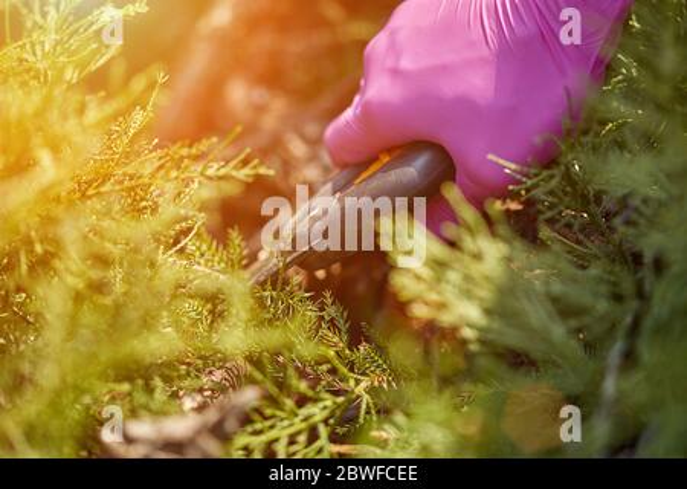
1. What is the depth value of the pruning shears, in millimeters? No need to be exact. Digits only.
464
